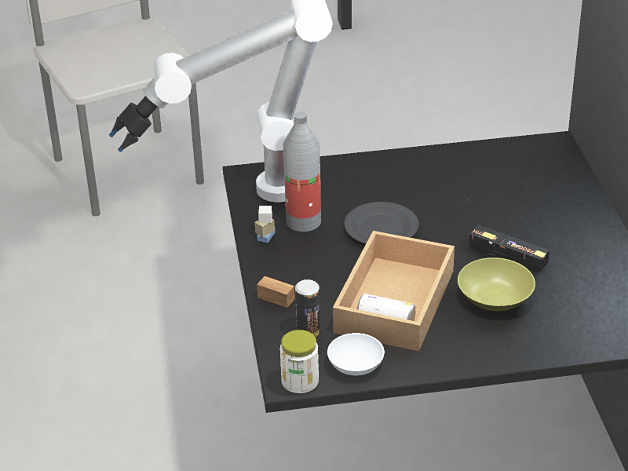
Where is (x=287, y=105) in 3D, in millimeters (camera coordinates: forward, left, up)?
(3311, 64, 318)

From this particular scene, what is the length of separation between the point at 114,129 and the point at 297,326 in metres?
0.73

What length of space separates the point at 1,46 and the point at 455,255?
2845mm

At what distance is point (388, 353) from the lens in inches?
117.43

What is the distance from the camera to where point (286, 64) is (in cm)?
325.8

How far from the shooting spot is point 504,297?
3.12 metres

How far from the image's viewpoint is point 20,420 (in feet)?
12.27

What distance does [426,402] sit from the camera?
3.76 metres

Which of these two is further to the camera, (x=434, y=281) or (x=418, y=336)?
(x=434, y=281)

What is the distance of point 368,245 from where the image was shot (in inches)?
125.09

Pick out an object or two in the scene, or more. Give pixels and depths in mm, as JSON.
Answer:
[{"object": "bowl", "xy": [496, 283], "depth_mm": 3163}, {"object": "bottle", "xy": [302, 176], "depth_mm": 3253}]

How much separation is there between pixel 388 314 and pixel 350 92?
2.24 metres

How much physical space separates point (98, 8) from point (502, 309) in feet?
6.91

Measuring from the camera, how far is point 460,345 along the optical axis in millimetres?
3001

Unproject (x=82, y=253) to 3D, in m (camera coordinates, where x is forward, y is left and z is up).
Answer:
(4.344, 0.743, -0.059)

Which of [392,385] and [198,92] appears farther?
[198,92]

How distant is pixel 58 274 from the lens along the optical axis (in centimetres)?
426.1

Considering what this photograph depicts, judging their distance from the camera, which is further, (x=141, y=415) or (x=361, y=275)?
(x=141, y=415)
